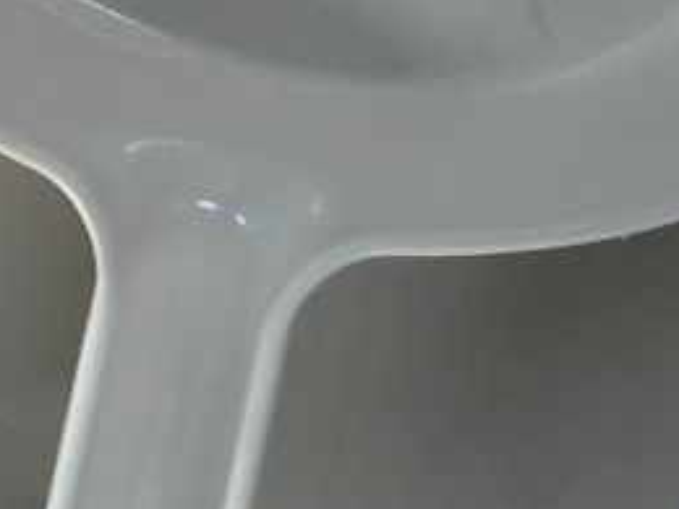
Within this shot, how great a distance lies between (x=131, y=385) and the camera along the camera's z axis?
20.4 cm

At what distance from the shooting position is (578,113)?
0.781 feet

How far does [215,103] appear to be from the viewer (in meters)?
0.23

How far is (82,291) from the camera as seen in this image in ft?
0.83

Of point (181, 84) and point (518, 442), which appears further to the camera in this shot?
point (518, 442)

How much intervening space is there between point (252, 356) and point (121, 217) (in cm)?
3.3

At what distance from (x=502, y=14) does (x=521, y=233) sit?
0.04m

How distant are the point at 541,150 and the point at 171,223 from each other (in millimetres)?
73

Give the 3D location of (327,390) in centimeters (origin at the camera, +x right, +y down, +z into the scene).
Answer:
(-0.3, 2.9, 26.1)

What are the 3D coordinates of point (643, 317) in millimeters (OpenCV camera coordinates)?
(61, 13, 255)

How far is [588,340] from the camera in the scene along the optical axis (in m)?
0.26

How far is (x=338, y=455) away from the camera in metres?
0.27

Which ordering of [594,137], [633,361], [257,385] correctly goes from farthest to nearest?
[633,361] → [594,137] → [257,385]

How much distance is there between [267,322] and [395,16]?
65mm

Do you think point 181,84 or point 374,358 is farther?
point 374,358

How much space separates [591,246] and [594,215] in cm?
2.1

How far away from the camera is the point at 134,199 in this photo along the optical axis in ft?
0.69

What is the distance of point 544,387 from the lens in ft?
0.85

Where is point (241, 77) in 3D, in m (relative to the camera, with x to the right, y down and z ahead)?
(-0.019, -0.035, 0.237)

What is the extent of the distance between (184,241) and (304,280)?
2.3 centimetres

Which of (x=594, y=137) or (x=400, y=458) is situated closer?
(x=594, y=137)

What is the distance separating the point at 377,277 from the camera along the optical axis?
254mm

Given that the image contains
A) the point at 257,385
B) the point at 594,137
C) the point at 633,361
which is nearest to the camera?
the point at 257,385
